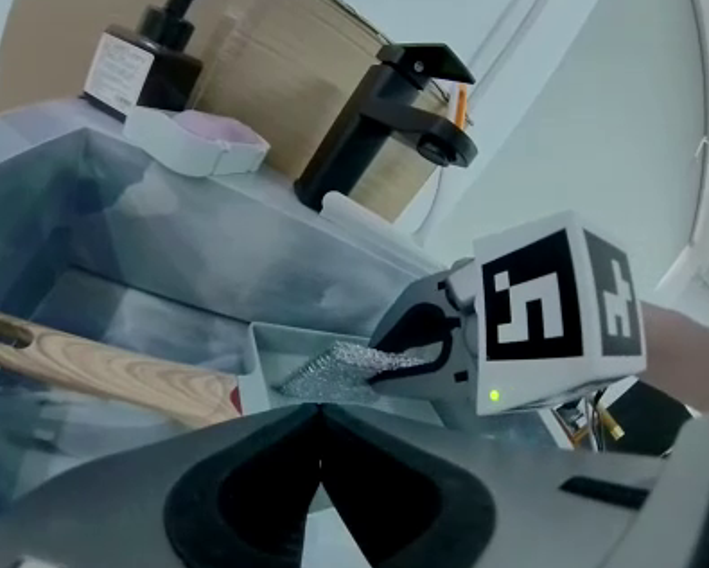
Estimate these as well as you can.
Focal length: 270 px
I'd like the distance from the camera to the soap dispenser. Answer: 12.3 centimeters
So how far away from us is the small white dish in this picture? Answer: 14.3 centimeters
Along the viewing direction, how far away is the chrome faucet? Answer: Not in view
